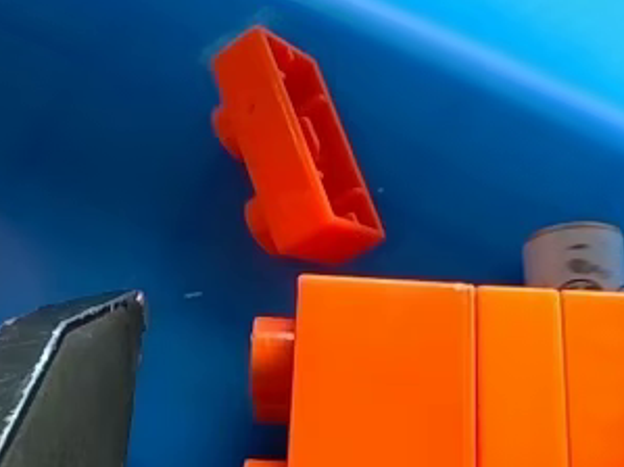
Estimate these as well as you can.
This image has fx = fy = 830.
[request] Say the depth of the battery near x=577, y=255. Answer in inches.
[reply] 4.1 inches
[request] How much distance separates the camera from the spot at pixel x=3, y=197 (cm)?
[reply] 12.1 centimetres
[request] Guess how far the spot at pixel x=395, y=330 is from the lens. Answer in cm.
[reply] 8.6 centimetres
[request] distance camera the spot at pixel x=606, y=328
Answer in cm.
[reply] 8.6 centimetres
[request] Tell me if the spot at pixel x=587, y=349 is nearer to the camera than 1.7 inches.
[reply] no
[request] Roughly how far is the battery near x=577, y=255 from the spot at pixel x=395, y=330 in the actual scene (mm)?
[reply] 33 millimetres
